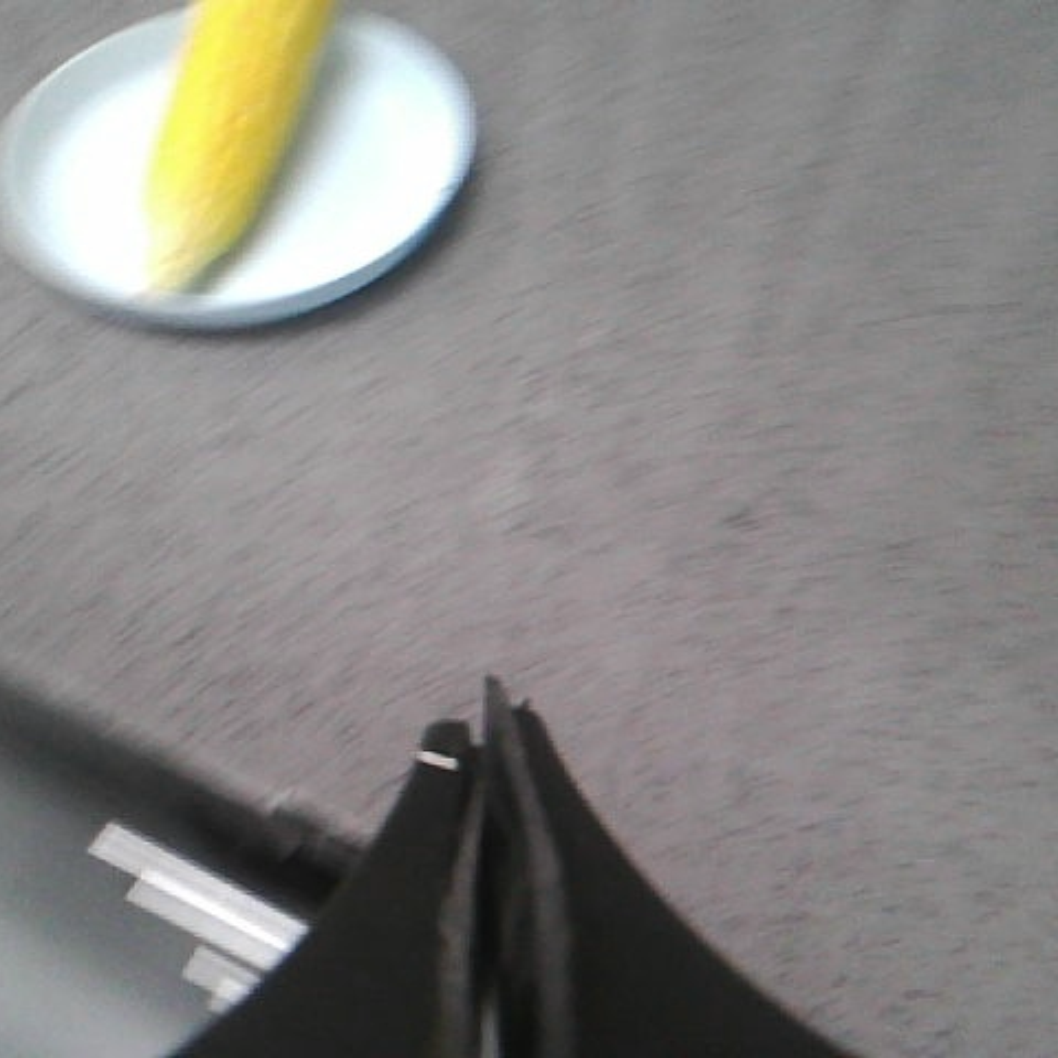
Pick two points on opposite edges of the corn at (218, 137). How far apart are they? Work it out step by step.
Real size ≈ 4.9 cm
Endpoints: (164, 122), (283, 155)
Size in pixels = √((283 - 164)² + (155 - 122)²) = 123 px
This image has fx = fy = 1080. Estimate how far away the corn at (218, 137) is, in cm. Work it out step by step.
Distance from the camera = focal length × real size / size in pixels = 1080 × 4.9 / 123 = 43.0 cm
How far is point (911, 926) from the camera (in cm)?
28.8
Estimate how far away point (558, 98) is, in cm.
49.9
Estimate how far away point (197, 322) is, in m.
0.399
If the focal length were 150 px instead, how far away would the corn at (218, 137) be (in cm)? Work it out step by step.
Distance from the camera = focal length × real size / size in pixels = 150 × 4.9 / 123 = 6.0 cm
